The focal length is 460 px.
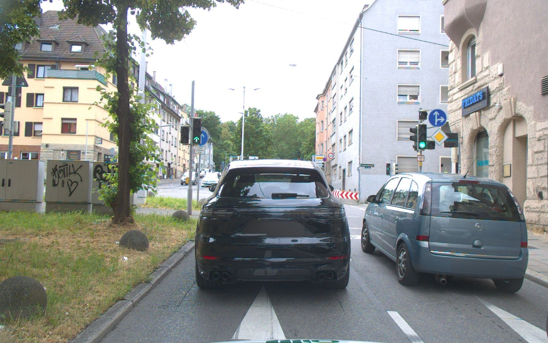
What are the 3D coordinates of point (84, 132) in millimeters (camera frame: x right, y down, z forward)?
(-19431, -3475, 46213)

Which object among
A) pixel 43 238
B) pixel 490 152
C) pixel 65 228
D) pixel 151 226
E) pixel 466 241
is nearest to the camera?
pixel 466 241

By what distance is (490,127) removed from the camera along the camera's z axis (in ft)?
48.3

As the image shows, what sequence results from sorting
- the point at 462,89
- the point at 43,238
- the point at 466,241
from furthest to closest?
the point at 462,89
the point at 43,238
the point at 466,241

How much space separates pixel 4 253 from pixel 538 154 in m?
12.1

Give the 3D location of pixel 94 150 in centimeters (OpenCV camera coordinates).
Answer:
(-1845, -170, 4610)

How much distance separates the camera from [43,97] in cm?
5006

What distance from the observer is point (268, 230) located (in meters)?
5.21

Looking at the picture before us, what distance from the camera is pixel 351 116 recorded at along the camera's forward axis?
4194 centimetres

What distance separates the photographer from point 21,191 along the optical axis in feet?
40.0

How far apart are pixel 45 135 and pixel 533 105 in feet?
148

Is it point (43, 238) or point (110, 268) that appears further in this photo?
point (43, 238)

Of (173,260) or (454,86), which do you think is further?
(454,86)

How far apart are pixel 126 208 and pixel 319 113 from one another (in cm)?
5701

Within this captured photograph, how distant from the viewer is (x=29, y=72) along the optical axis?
10.1 m

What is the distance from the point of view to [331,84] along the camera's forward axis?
2143 inches

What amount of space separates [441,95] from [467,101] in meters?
22.8

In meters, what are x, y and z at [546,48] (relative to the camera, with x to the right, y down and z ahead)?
(6.86, -2.92, 11.80)

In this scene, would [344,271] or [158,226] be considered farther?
[158,226]

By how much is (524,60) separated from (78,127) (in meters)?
42.8

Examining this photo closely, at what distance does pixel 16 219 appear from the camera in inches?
407

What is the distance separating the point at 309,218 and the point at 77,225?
622 centimetres

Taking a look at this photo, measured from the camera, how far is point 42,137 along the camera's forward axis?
46.0m
